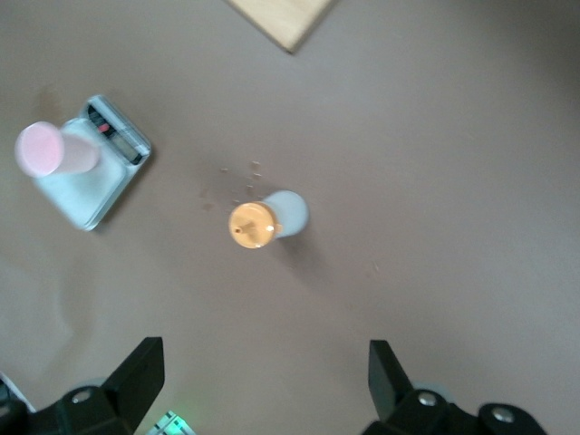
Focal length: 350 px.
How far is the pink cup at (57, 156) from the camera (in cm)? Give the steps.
Actual span ≈ 6.4 cm
Edge pixels: (57, 128), (57, 172)
Span in the image = 172 - 128 = 44 px
Distance = focal length * actual span / span in the image = 350 * 6.4 / 44 = 50.9 cm
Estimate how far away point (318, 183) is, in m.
0.542
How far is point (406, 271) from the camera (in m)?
0.525
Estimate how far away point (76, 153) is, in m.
0.534
